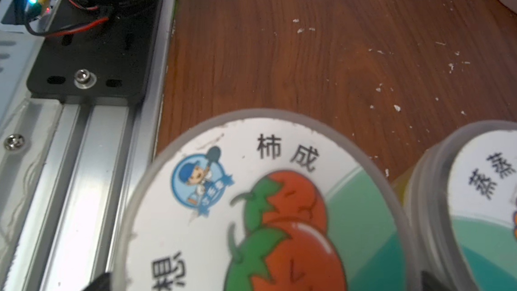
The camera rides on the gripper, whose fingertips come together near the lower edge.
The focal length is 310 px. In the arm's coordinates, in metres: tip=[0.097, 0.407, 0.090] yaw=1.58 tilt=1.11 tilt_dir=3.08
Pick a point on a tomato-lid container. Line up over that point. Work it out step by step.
Tomato-lid container: at (224, 263)
Going straight down, the gripper lands at: (246, 288)
Error right in the picture ≈ -0.009 m
Error up in the picture ≈ 0.000 m
Picture right, in the arm's axes = (cos(yaw), sin(yaw)) = (cos(1.58), sin(1.58)) = (-0.009, 1.000)
Picture up, in the arm's axes = (-sin(yaw), cos(yaw)) = (-1.000, -0.009)
Move = error right * picture right + error up * picture up = -0.009 * (-0.009, 1.000) + 0.000 * (-1.000, -0.009) = (0.000, -0.009) m
Target = tip + move = (0.097, 0.407) + (0.000, -0.009) = (0.097, 0.398) m
Distance to move = sqrt(0.000^2 + (-0.009)^2) = 0.009 m
Already lined up (within 0.02 m)? 0.009 < 0.02, so yes
